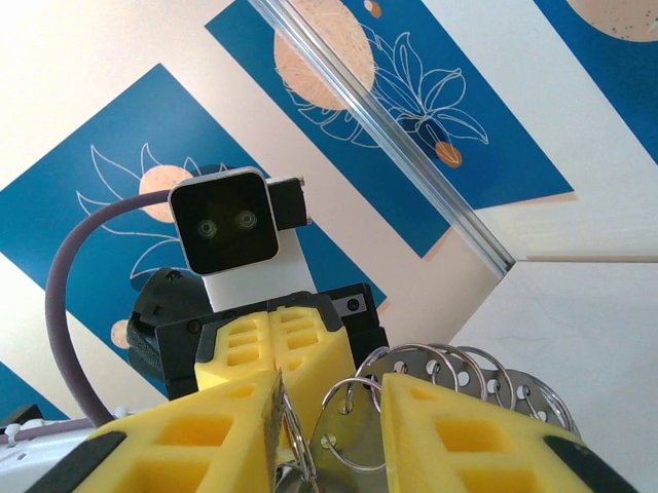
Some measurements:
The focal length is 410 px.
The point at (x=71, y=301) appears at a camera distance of 678mm.
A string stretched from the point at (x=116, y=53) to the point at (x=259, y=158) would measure 304mm.
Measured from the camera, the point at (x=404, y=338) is 820mm away.
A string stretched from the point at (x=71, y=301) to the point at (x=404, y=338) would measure 614mm.
